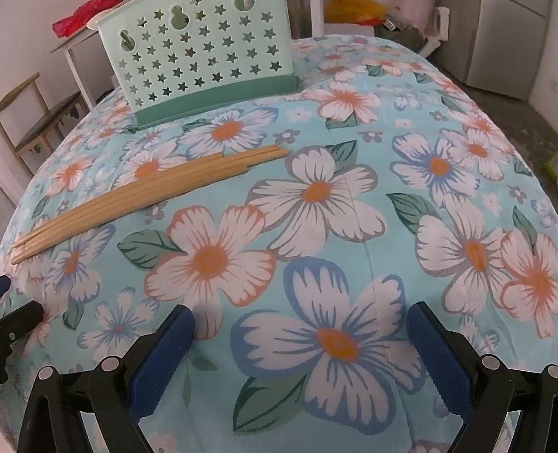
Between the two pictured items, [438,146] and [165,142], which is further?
[165,142]

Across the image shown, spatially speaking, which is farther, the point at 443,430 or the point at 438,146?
the point at 438,146

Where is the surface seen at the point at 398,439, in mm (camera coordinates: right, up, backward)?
(41, -76, -64)

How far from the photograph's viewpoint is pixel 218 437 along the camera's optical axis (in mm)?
73

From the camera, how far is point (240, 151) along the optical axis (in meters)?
0.170

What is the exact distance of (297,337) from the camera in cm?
9.5

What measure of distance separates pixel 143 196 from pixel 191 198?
0.036 meters

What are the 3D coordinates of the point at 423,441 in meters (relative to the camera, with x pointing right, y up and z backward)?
(0.050, -0.078, -0.061)

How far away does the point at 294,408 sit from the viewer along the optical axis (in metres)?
0.078

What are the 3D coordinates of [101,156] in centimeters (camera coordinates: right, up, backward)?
(-18.4, 7.3, -22.2)

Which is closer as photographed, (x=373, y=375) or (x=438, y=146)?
(x=373, y=375)

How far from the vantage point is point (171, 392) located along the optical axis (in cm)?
8.5

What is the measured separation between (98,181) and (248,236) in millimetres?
165

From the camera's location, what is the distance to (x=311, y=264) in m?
0.114

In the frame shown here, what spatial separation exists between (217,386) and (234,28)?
249mm

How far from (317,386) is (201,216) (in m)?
0.103

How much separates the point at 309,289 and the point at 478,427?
0.270 feet

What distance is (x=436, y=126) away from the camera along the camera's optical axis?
17.9cm

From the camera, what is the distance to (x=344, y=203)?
13.1 cm

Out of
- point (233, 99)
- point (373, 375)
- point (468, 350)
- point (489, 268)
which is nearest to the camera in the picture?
point (468, 350)

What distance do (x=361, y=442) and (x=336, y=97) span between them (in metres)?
0.232

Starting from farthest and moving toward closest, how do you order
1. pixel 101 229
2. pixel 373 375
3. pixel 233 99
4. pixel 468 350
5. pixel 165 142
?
pixel 233 99 → pixel 165 142 → pixel 101 229 → pixel 373 375 → pixel 468 350

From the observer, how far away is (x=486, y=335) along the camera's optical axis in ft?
0.277
